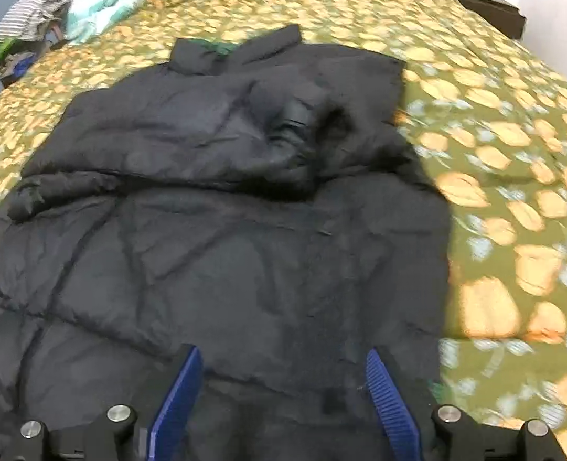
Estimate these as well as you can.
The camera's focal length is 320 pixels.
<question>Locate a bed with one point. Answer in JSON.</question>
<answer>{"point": [552, 194]}</answer>
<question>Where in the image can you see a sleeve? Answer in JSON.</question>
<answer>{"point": [163, 147]}</answer>
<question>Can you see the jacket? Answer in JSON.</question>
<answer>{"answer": true}</answer>
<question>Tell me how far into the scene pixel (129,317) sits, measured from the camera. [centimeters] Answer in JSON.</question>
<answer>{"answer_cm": 16.9}</answer>
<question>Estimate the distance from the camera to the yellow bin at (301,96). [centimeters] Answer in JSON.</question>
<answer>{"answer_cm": null}</answer>
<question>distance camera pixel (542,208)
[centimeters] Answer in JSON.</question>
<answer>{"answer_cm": 22.7}</answer>
